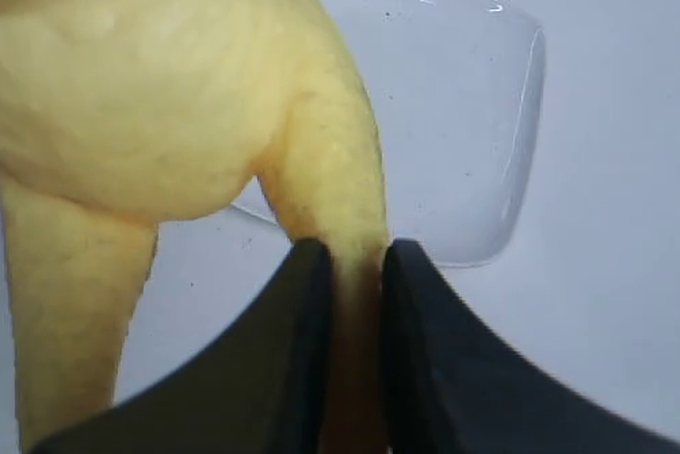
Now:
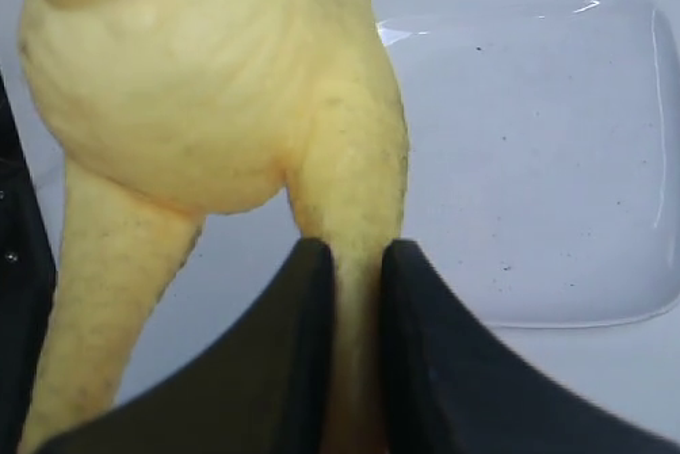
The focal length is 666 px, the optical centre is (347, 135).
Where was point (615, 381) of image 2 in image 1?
hidden
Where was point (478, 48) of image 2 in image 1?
[388, 14]
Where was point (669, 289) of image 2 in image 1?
[490, 247]
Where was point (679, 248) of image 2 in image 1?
[505, 218]
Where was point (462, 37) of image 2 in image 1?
[376, 0]
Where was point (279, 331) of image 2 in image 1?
on the gripper
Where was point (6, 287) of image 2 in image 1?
out of view
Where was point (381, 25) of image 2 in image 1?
out of view
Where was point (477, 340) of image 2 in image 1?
on the gripper
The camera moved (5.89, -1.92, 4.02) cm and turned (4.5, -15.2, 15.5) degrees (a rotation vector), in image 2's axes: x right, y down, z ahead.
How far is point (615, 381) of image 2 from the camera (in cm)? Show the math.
In image 1: hidden, so can't triangulate
Depth ≈ 36.3 cm
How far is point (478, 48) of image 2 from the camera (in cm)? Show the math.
In image 1: (388, 14)
Lens distortion: small
Without the rotation = (388, 14) rotated by (-4.5, 15.2, -15.5) degrees = (540, 32)
Disparity in x = 540 - 478 = 62 px
Pixels from centre = 540 - 347 = 193 px
Depth = (focal length * move right - pixels from centre * move ahead) / disparity = (666 * 5.89 - 193 * 4.02) / 62 = (3922.74 - 775.86) / 62 = 3146.88 / 62 = 50.8 cm
